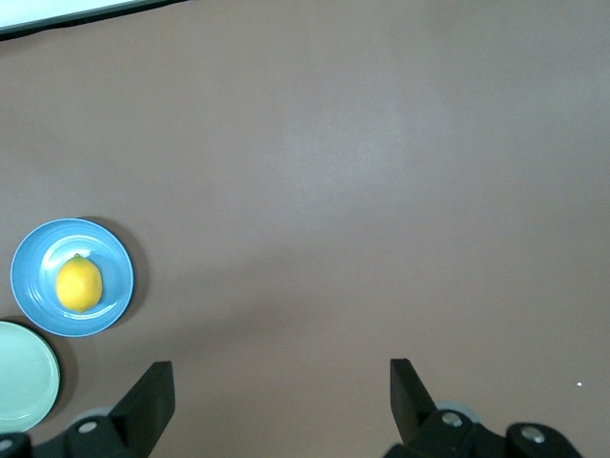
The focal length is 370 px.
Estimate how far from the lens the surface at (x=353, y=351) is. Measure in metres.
0.646 m.
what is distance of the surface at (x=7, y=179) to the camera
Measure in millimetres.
610 mm.
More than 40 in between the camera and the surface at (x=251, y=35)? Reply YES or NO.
NO.
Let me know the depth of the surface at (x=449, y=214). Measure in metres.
0.635 m.
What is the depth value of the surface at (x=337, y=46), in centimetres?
61.2 cm.
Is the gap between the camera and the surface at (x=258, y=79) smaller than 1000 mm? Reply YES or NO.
YES.
